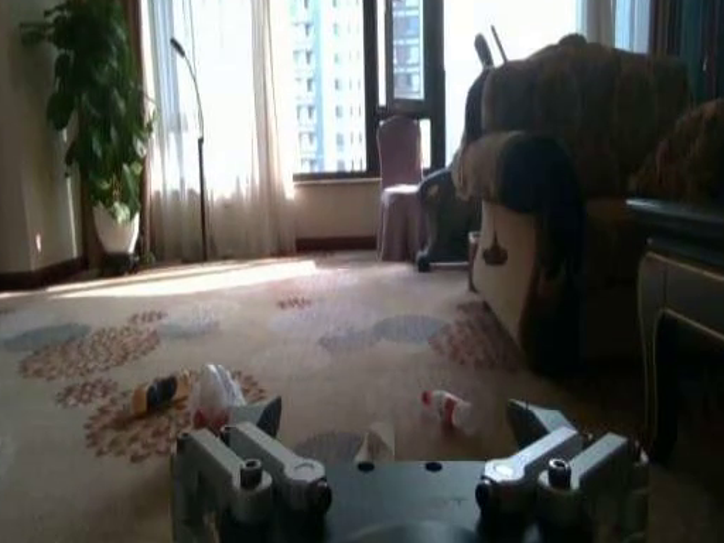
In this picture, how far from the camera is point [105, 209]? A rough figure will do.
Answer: 3.3 m
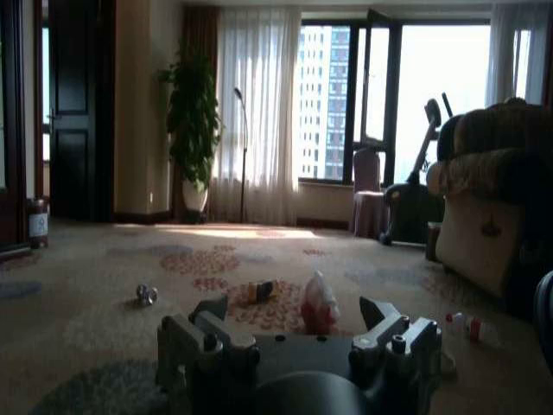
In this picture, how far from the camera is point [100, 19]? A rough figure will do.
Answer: 3.2 m
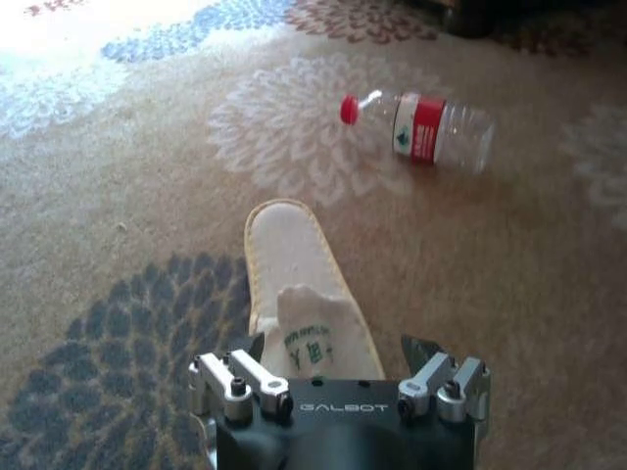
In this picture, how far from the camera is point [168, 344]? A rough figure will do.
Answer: 0.3 m
